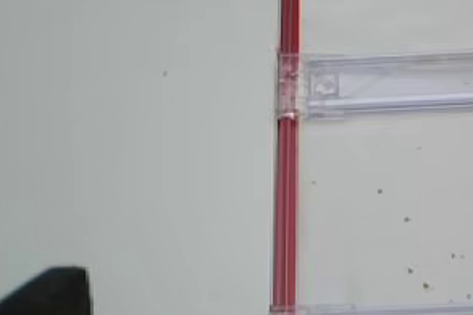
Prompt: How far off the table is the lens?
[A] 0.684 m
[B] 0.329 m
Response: B

